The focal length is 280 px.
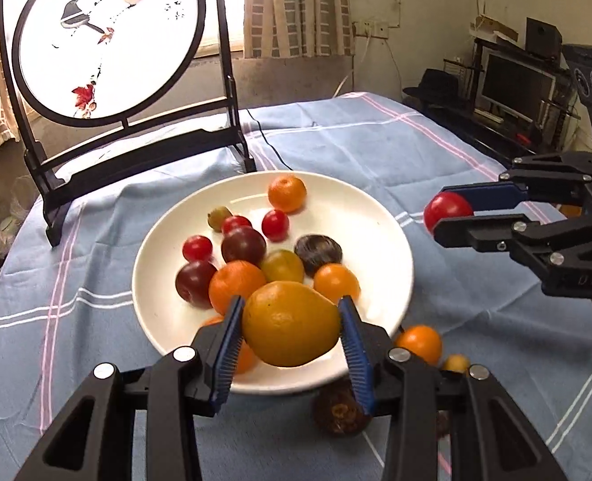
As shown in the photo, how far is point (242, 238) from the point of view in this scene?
23.7 centimetres

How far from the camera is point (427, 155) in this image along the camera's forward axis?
43.0 cm

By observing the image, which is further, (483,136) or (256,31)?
(483,136)

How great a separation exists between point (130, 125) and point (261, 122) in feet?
0.93

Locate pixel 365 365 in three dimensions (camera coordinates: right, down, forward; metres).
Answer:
(0.021, 0.038, 0.075)

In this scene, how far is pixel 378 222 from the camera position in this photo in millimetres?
273

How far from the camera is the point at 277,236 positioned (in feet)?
0.89

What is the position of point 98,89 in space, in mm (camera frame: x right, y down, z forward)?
(-278, -213, 267)

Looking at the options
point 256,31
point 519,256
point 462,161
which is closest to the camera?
point 519,256

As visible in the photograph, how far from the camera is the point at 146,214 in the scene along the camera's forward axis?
0.34 m

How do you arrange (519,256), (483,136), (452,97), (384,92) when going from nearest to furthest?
(519,256) < (483,136) < (452,97) < (384,92)

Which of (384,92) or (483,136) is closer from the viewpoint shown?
(483,136)

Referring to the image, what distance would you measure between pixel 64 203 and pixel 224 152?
0.987 feet

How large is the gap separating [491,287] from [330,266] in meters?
0.18

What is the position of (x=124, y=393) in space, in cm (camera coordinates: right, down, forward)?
(-5.0, 4.5, 6.0)

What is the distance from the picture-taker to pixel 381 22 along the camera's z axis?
928 mm

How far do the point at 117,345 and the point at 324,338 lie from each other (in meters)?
0.21

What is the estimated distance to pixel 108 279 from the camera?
0.25 m

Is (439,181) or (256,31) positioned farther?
(256,31)

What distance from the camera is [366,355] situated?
78mm

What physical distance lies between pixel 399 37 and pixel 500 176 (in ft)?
4.38

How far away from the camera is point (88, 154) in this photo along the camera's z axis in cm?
49.7

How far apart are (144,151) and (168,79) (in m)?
0.12
